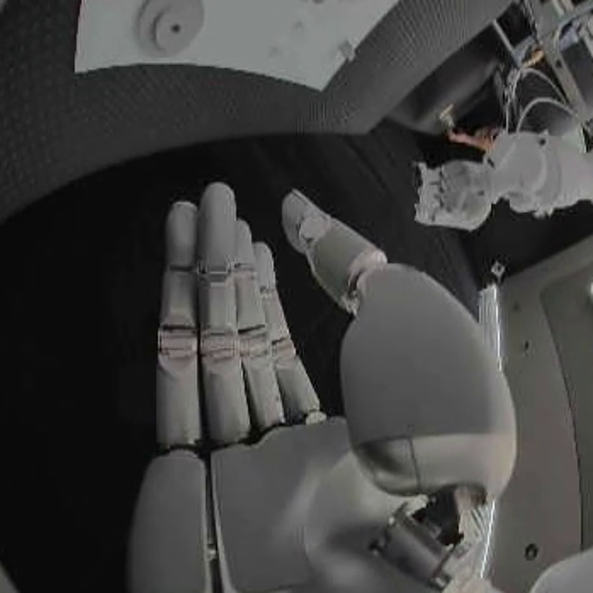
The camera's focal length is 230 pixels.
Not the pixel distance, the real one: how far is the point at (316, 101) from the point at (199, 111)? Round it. 26 cm
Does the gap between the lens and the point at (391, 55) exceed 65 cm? No
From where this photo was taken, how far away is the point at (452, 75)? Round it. 86 cm
